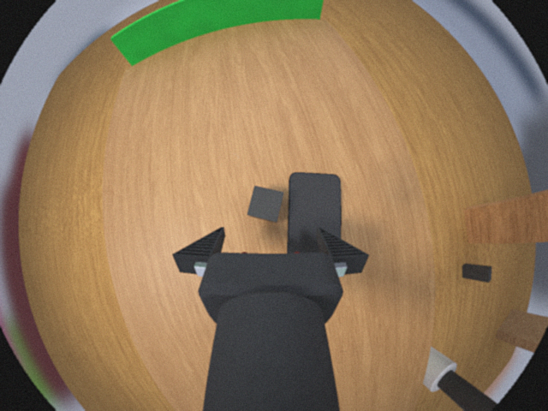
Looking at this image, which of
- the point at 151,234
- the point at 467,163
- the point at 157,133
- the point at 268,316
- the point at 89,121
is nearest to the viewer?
the point at 268,316

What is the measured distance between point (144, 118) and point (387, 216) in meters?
0.44

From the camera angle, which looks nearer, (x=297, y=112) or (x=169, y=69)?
(x=297, y=112)

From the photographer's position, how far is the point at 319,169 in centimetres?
24.3

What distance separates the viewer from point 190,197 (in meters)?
0.24

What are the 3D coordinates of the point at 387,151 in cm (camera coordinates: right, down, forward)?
(17.8, -8.4, 24.5)

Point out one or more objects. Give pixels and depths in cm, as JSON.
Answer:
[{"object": "block", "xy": [265, 204], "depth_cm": 20.3}, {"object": "phone", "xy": [312, 209], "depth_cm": 22.7}]

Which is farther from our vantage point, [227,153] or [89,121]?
[89,121]

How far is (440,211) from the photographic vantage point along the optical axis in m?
0.86

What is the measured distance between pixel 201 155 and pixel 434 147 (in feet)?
4.74

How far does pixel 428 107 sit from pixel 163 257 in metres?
1.79

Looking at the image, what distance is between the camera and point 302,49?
278 mm

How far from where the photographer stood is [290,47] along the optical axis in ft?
0.92

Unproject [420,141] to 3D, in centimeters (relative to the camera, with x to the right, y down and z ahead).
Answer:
(98.6, -42.8, 92.4)

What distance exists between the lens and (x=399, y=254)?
0.736 feet

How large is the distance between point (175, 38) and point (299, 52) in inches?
14.09

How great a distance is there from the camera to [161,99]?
0.875 ft

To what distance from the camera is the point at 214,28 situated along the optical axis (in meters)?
0.32
